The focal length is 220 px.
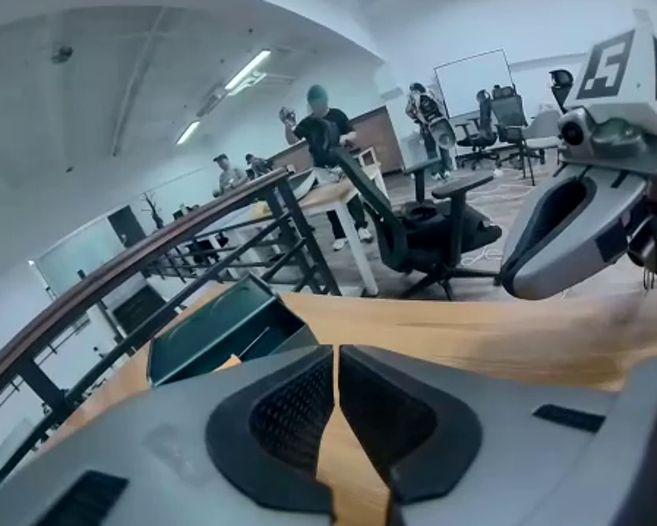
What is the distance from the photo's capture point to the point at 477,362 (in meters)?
0.21

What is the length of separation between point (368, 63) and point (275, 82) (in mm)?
2115

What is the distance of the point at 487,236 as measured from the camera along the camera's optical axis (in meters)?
0.83

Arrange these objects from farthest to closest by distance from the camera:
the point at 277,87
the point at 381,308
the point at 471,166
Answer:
1. the point at 277,87
2. the point at 471,166
3. the point at 381,308

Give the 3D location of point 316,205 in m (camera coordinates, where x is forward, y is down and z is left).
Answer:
(1.264, -0.334, 0.069)

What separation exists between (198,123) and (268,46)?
7.285ft

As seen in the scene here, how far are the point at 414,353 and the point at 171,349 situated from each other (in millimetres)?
370

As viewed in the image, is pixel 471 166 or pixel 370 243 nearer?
pixel 370 243

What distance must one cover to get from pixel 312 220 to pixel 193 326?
10.811ft

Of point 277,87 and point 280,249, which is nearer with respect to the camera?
point 280,249

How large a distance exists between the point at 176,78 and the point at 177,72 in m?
0.17

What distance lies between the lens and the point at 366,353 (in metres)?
0.10

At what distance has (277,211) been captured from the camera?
1271 millimetres

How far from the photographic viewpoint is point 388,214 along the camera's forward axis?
89.5cm

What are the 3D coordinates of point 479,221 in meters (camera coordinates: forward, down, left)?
(0.805, -0.159, -0.628)

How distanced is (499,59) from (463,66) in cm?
61.6

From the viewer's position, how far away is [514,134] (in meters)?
2.01

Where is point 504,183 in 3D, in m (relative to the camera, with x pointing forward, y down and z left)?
(2.053, -0.868, -2.036)

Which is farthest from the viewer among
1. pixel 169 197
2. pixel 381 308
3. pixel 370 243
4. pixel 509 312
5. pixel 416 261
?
pixel 169 197

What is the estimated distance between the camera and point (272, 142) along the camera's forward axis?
457.9 cm

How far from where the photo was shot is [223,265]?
2.775ft

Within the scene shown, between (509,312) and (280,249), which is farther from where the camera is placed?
(280,249)

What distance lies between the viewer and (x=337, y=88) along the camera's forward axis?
11.803 ft
